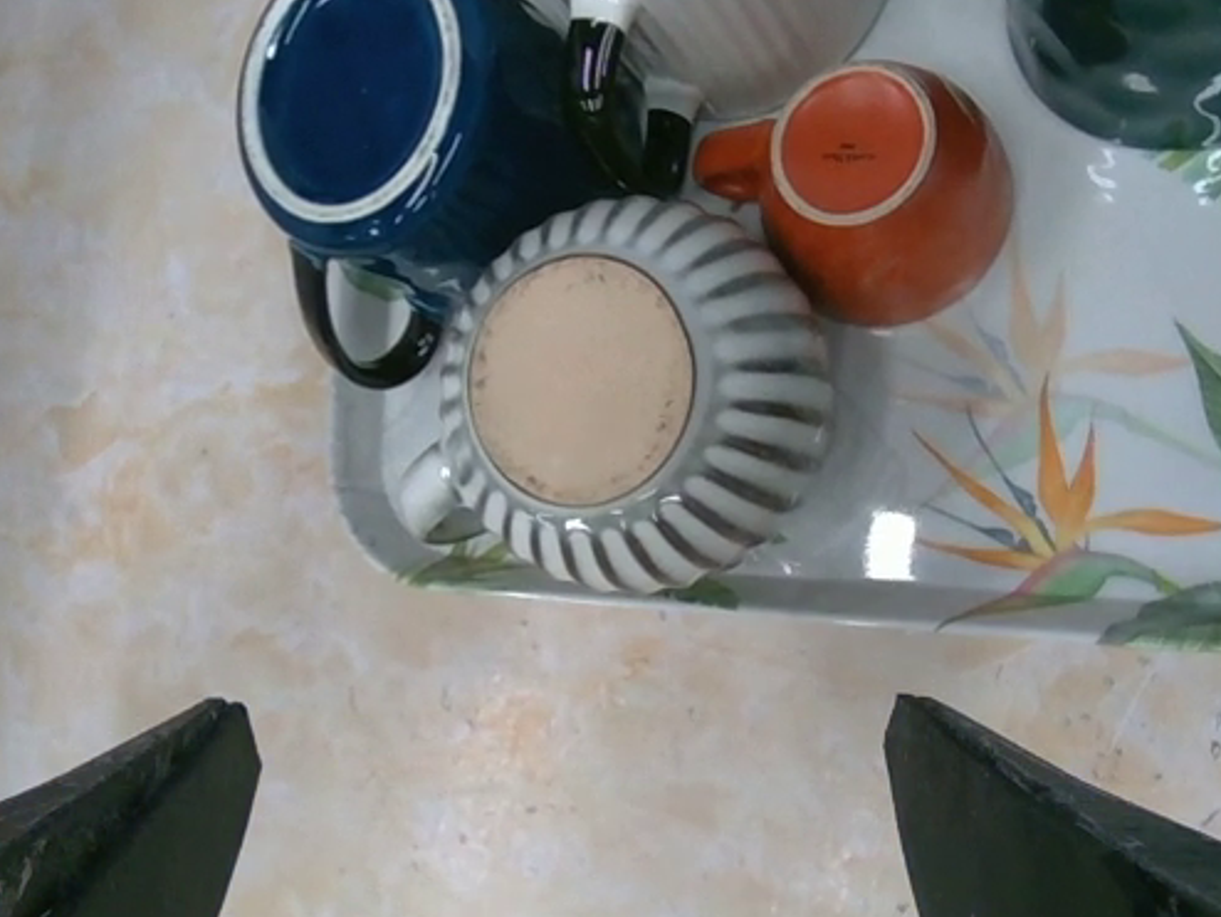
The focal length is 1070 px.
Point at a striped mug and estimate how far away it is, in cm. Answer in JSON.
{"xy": [636, 389], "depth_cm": 24.4}
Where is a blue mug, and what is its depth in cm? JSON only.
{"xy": [389, 92], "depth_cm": 26.5}
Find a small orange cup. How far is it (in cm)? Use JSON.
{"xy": [883, 179], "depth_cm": 24.4}
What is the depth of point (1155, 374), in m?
0.271
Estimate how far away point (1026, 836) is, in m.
0.102
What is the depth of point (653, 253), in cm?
24.5
